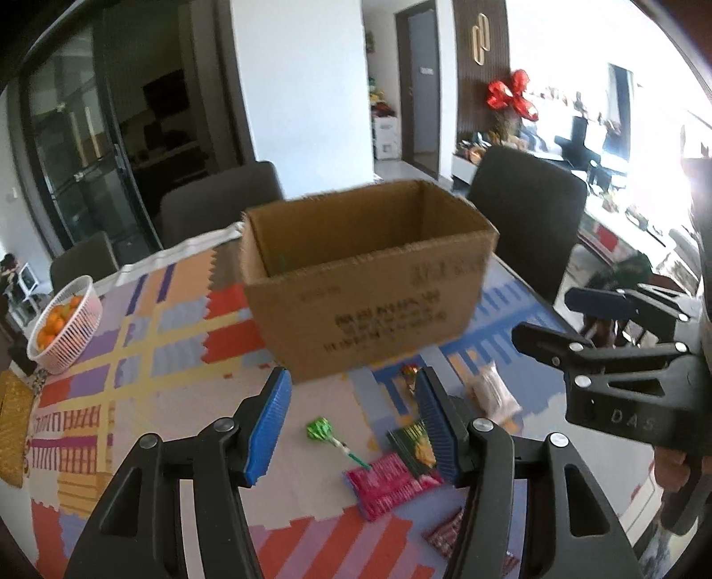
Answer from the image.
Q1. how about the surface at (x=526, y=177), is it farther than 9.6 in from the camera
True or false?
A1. true

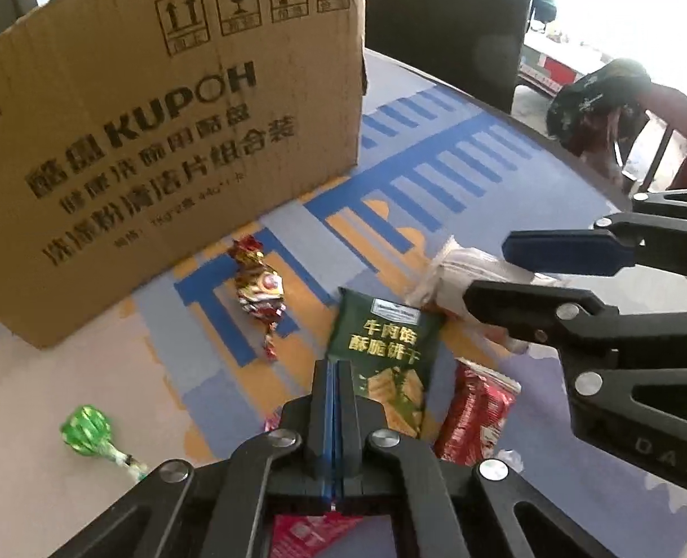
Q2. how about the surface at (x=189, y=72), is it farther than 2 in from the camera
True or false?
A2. true

